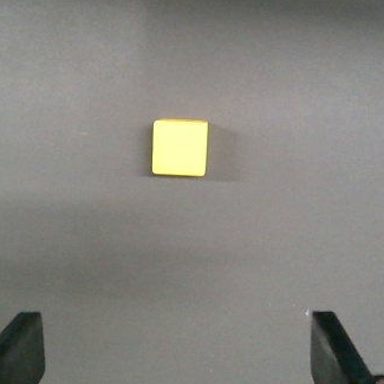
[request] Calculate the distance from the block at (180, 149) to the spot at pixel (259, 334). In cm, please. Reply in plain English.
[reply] In the real scene, the block at (180, 149) and the spot at pixel (259, 334) are separated by 23.1 cm, point to point.
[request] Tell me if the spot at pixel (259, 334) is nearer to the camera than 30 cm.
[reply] No
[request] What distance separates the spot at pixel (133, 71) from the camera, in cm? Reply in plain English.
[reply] The distance between the lens and the spot at pixel (133, 71) is 46.6 cm.
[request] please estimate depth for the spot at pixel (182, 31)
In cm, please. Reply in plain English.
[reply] The depth of the spot at pixel (182, 31) is 45.7 cm.
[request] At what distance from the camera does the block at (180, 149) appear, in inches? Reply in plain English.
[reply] The block at (180, 149) lies at roughly 17.1 in from the camera.
